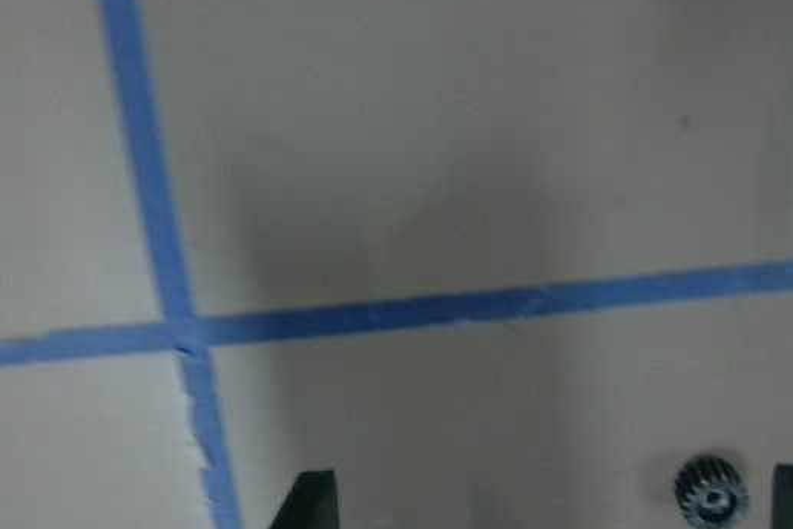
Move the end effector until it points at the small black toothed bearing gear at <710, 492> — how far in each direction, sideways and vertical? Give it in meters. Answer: right: 0.055 metres / down: 0.032 metres
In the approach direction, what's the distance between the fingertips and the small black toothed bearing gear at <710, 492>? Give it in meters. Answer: about 0.059 metres
